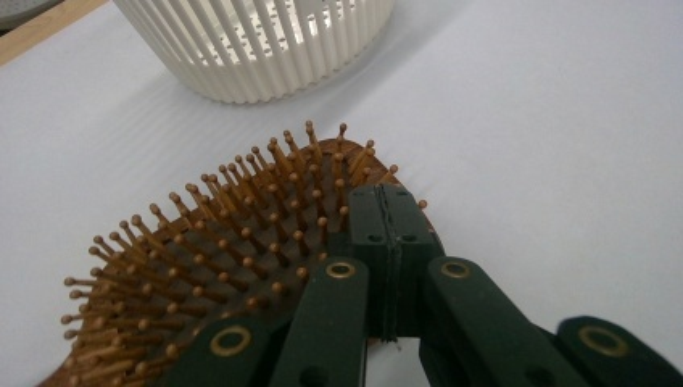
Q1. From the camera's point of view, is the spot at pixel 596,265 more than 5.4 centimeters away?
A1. Yes

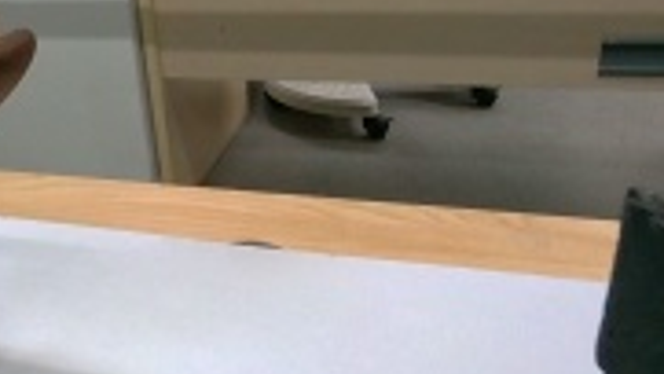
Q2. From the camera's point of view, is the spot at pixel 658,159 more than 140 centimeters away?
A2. Yes

